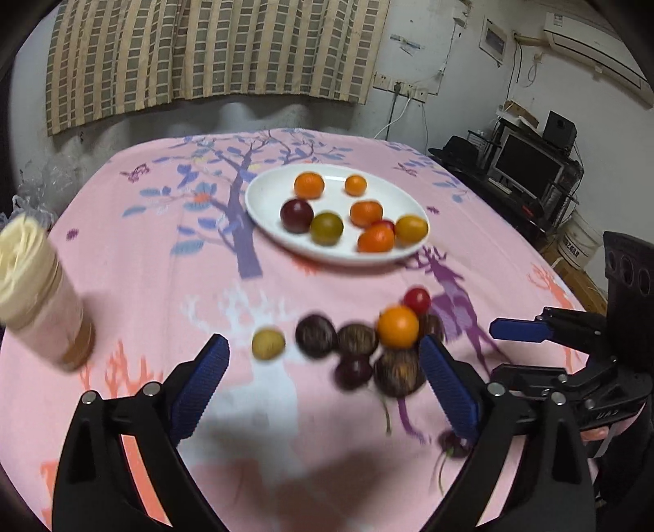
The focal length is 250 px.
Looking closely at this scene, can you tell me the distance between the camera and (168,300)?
20.3cm

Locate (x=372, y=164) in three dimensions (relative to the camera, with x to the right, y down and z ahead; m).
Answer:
(0.116, -0.247, 0.550)

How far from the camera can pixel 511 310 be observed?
0.892ft

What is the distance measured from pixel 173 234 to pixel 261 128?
88.3cm

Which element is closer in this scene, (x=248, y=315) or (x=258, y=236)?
(x=248, y=315)

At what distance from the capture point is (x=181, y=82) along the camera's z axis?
59.6cm

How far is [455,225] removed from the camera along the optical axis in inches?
15.94

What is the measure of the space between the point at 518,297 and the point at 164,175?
2.028ft

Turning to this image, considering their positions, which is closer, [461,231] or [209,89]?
[461,231]

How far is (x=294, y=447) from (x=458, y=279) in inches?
10.83

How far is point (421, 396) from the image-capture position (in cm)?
18.2

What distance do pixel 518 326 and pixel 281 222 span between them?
272 millimetres

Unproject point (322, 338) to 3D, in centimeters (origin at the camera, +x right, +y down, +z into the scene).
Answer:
(-0.1, 5.3, 18.8)

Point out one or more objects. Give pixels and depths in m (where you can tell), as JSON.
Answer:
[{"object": "red fruit", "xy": [417, 300], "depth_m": 0.231}, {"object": "dark plum", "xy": [296, 216], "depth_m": 0.284}, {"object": "white plate", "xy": [266, 205], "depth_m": 0.331}, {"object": "cream lid", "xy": [33, 287]}]

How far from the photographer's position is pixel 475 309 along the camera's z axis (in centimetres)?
26.4

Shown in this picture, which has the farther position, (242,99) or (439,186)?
(242,99)

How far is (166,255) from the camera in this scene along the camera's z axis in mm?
242

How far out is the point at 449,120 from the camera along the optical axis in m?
1.158
